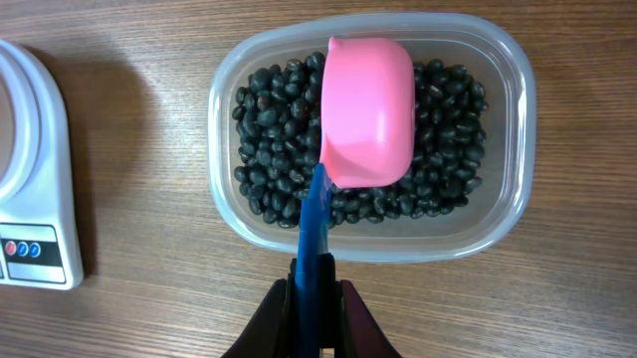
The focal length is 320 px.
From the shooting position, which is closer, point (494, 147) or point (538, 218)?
point (494, 147)

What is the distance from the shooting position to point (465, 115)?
0.176 m

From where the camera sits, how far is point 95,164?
0.283 meters

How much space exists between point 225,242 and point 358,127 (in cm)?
16.9

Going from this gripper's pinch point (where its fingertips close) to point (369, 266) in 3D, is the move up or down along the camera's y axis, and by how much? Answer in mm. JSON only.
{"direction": "down", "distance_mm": 29}

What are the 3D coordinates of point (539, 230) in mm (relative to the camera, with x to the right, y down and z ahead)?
(147, 34, 209)

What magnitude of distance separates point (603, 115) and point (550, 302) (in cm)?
12.4

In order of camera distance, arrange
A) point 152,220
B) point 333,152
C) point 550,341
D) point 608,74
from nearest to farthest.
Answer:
point 333,152, point 608,74, point 550,341, point 152,220

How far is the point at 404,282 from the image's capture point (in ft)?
0.761

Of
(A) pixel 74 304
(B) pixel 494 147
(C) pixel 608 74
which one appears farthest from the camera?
(A) pixel 74 304

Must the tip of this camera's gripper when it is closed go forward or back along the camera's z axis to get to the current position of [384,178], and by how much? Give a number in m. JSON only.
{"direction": "forward", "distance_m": 0.054}

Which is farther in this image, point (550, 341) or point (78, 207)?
point (78, 207)

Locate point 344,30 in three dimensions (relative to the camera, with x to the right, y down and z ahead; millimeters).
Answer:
(14, -72, 157)

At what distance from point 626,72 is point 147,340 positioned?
16.07 inches

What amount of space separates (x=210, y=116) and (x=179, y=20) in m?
0.133

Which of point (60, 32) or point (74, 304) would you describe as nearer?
point (60, 32)

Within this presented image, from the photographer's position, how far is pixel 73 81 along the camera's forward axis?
280mm

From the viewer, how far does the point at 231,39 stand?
0.245m

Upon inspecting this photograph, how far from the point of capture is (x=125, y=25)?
264 mm

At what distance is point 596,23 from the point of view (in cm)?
19.3

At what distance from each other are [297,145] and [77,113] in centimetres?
23.1

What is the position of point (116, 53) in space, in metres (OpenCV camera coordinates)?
(-0.166, -0.105, 0.268)

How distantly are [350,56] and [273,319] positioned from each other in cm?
11.3

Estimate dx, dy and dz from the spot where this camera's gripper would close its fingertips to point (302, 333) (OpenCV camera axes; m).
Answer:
(-0.003, 0.002, -0.018)

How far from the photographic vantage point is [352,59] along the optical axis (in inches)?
5.49

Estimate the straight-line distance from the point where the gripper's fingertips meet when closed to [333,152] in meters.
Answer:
0.067

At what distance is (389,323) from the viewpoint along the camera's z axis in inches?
9.33
